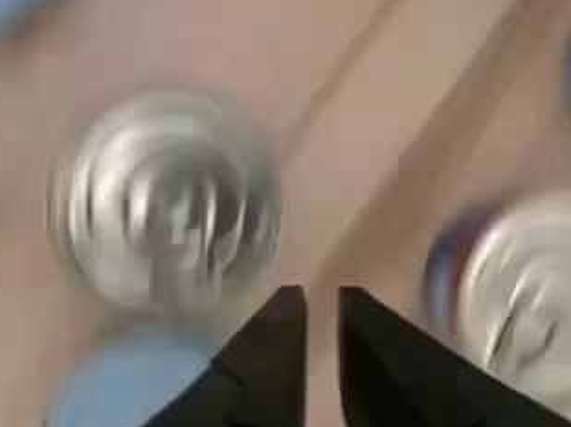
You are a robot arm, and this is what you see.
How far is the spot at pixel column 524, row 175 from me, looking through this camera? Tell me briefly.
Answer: About 11.1 inches.
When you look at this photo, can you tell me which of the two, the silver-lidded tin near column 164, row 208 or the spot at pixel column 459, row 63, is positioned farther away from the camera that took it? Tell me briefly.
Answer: It's the spot at pixel column 459, row 63.
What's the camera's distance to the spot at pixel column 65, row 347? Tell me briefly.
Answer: I'd say 10.0 inches.
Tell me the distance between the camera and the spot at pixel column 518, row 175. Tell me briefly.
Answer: It's 11.1 inches away.
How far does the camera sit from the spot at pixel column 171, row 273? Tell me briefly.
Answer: Depth: 8.5 inches.
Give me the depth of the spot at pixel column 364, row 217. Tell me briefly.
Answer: Somewhere near 10.7 inches.
